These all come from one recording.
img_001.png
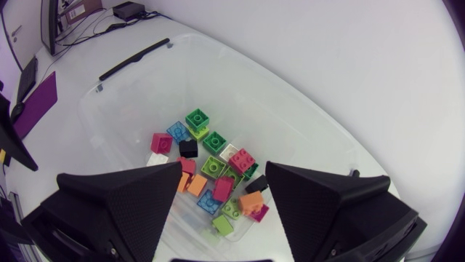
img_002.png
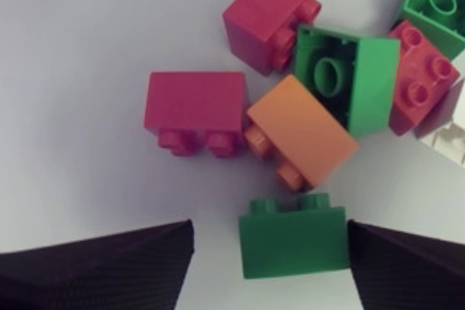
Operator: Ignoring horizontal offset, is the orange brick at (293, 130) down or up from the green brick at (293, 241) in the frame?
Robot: up
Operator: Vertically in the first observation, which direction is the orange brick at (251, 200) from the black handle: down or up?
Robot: down
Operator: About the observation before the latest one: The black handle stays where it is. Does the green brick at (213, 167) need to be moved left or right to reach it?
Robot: left
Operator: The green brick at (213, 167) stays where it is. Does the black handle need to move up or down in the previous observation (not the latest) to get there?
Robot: down
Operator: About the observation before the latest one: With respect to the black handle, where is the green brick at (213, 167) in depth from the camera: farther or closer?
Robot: farther
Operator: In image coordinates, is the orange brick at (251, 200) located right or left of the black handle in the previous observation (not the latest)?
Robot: right
